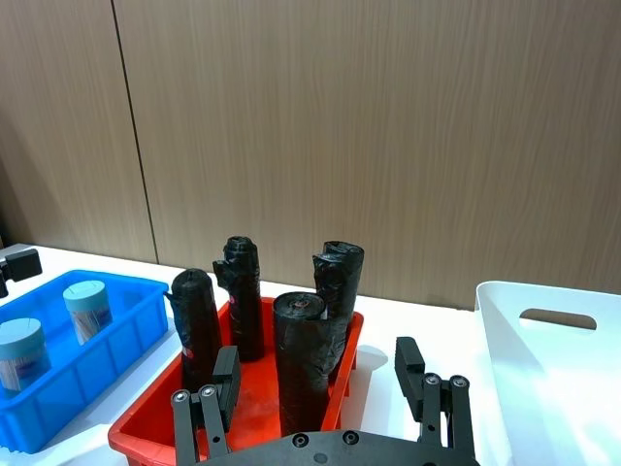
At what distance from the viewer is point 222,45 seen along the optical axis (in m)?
0.571

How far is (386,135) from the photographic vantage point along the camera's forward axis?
54.3cm

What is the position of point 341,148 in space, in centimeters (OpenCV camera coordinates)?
(4.8, -12.8, 57.0)

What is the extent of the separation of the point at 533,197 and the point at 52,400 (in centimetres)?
61.3

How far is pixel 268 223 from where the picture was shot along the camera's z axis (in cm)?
65.7

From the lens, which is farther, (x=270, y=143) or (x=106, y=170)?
(x=106, y=170)

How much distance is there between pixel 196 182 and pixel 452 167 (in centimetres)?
42.3

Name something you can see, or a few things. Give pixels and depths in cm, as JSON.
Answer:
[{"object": "blue box", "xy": [137, 292], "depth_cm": 55.9}]

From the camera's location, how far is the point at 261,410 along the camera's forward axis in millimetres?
418

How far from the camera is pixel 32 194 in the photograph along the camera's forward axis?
0.808m

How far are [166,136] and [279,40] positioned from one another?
259 mm

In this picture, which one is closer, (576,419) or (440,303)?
(576,419)

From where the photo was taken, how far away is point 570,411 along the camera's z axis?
41.0 centimetres

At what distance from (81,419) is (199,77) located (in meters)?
0.494

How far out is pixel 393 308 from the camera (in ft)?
2.007

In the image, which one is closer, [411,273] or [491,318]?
[491,318]

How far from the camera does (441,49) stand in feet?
1.587

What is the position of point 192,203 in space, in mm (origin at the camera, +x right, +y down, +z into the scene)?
(-211, -55, 692)
